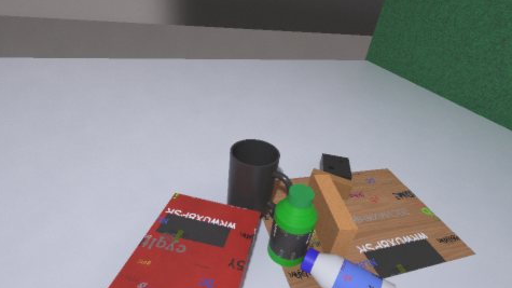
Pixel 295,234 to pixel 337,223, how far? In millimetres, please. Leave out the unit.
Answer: 61
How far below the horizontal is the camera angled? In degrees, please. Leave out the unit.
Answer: 32
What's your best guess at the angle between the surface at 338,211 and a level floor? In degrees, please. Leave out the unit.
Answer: 1
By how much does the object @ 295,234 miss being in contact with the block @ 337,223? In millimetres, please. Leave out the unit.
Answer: 26
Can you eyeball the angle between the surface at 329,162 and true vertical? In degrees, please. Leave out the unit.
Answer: 89
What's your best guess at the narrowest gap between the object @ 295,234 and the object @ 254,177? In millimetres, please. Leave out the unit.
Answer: 15
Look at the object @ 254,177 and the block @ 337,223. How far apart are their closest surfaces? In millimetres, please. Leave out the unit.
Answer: 41
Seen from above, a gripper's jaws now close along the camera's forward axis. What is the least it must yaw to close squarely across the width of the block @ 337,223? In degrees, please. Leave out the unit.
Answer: 82
